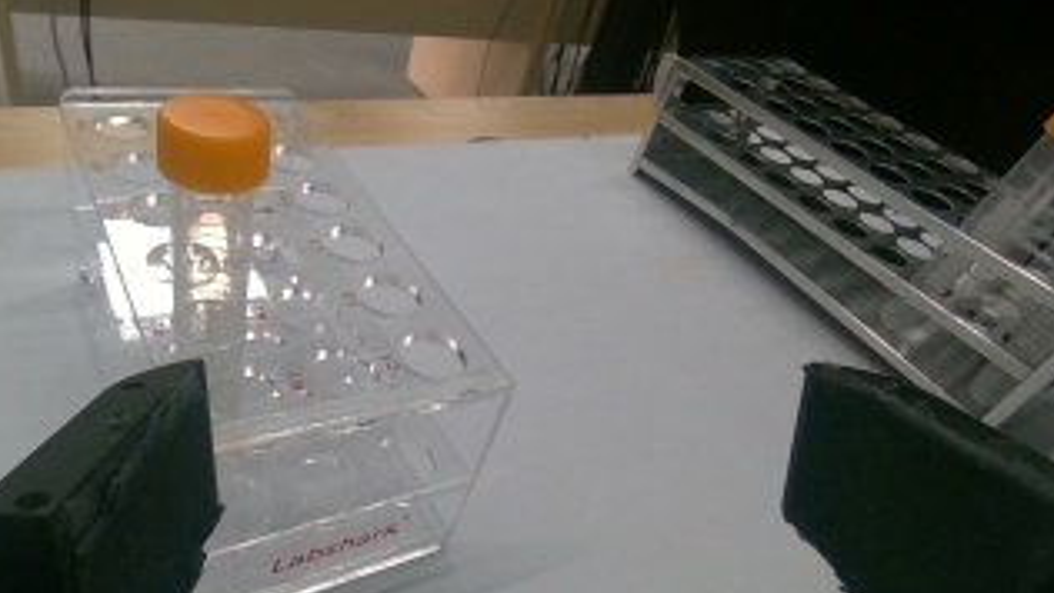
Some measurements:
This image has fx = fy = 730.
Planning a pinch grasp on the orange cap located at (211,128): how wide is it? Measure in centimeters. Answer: I'd put it at 2.0 centimeters.
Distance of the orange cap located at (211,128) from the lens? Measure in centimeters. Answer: Approximately 13.1 centimeters.
